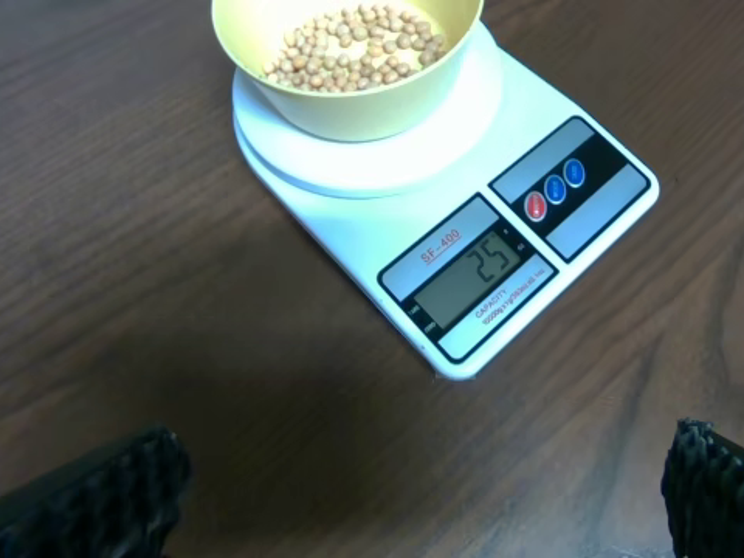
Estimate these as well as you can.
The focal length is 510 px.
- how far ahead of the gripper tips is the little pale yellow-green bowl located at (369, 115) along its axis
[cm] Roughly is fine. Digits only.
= 16
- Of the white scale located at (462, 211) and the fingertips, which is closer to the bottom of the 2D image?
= the fingertips
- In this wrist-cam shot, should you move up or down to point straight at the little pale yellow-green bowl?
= up
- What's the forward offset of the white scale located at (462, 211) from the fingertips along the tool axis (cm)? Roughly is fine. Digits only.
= 16
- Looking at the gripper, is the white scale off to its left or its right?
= right
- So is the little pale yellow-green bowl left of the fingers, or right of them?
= left
